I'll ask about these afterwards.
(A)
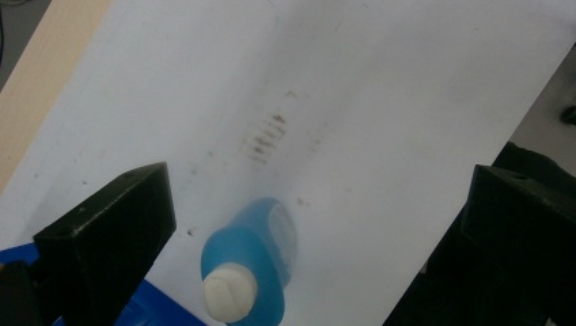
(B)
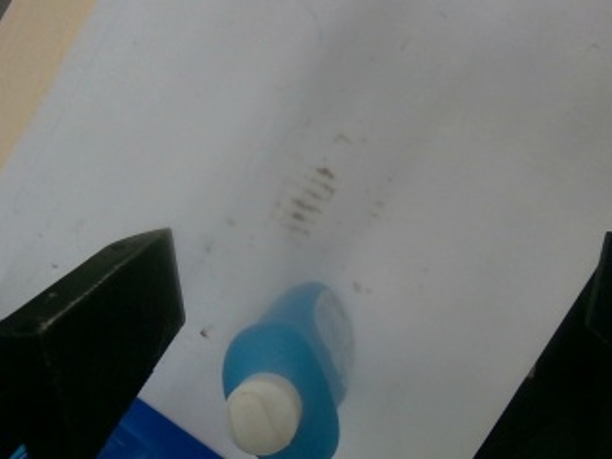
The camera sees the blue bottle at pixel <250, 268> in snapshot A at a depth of 187 millimetres.
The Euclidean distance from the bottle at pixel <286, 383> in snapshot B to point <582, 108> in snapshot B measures 326 millimetres.
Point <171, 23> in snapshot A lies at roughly 369 millimetres from the camera.
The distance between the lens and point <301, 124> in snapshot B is 367 millimetres.
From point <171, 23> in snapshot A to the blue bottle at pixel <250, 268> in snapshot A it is 328 millimetres.
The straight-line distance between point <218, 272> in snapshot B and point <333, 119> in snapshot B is 170 millimetres.
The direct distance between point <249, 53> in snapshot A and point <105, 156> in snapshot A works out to 228 millimetres.
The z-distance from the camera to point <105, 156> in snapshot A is 379 millimetres.
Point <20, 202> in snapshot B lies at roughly 413 millimetres from the camera.
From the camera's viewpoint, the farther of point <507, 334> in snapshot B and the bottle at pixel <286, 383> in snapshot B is point <507, 334> in snapshot B.
